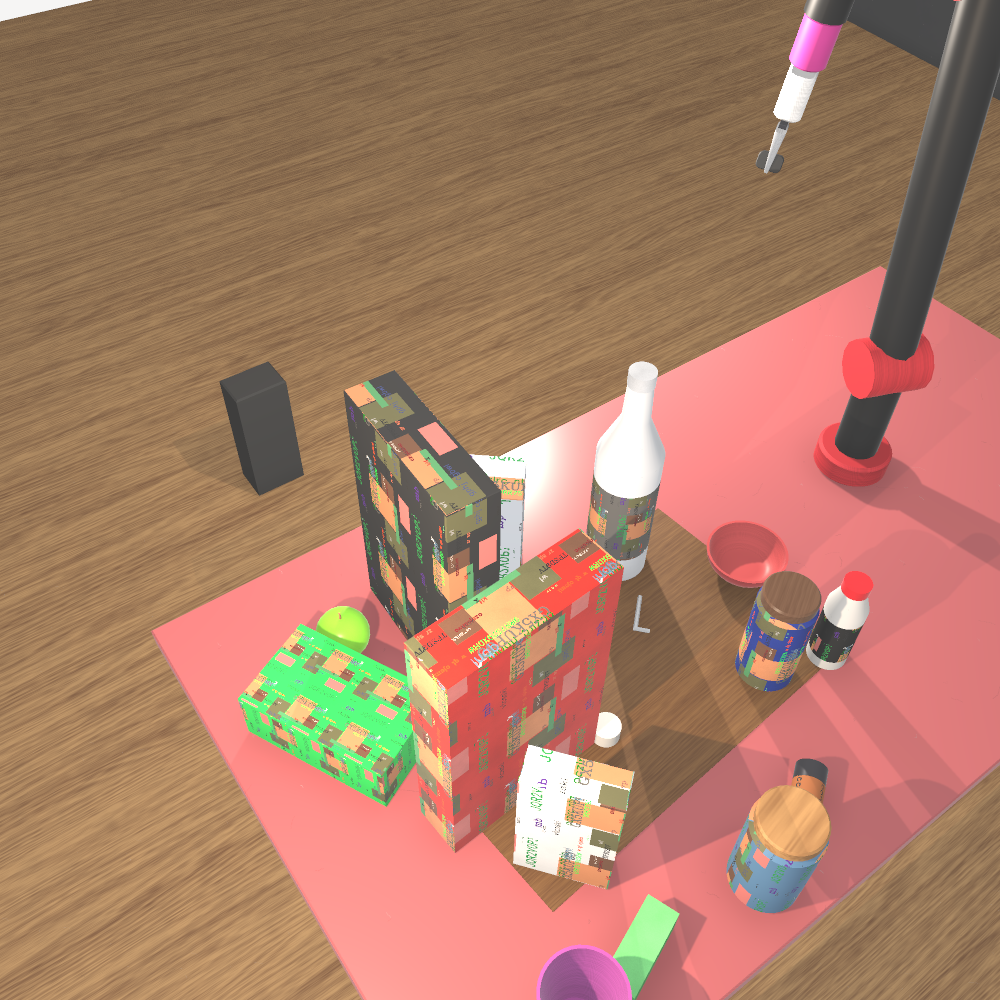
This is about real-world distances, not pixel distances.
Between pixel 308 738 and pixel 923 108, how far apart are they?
3.879 m

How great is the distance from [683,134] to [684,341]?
1.235 m

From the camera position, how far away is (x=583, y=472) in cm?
133.6

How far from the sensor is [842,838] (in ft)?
3.281

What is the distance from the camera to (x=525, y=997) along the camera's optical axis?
2.942ft

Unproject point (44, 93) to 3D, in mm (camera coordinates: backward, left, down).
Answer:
(-3895, 1779, -1588)

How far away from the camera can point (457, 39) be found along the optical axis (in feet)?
14.012

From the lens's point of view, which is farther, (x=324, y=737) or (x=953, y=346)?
(x=953, y=346)

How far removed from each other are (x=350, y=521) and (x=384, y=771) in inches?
59.22

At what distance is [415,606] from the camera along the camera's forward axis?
3.476 feet

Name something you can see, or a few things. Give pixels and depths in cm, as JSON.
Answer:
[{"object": "block", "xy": [645, 941], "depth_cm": 89.5}, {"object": "bottle", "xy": [840, 621], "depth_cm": 106.7}]

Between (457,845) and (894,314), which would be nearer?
(457,845)

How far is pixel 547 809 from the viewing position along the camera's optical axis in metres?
0.871

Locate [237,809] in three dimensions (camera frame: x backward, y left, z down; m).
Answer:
(-1.937, 0.510, 0.601)

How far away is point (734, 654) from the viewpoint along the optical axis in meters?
1.144

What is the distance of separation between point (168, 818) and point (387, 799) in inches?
43.32

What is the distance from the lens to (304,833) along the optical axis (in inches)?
39.22

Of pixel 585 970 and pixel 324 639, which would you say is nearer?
pixel 585 970
